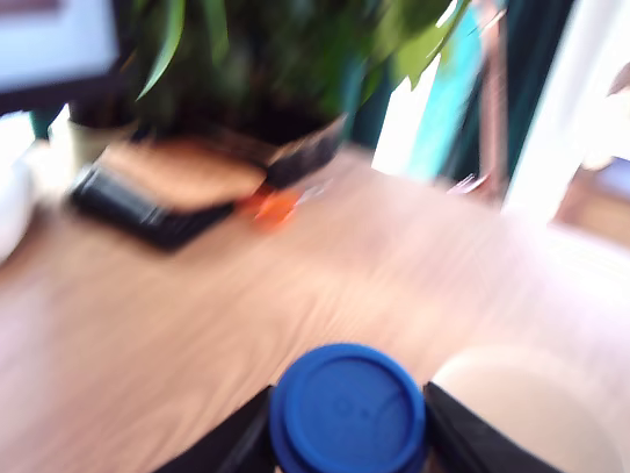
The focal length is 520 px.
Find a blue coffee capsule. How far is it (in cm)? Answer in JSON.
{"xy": [347, 423], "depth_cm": 10.6}
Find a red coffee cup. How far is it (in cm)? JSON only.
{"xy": [544, 423], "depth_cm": 24.5}
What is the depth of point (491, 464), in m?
0.09
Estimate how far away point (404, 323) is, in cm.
37.1
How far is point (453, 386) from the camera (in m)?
0.23
